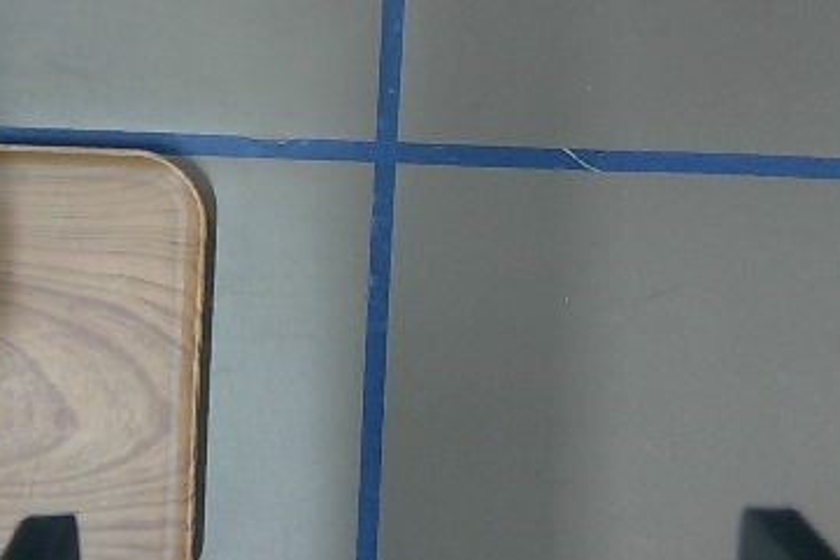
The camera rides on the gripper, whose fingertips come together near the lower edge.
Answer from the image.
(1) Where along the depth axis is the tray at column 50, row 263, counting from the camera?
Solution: around 504 millimetres
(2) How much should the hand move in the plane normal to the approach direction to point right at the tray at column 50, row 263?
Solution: left by 140 millimetres, down by 33 millimetres
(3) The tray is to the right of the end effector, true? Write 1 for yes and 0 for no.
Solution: 0
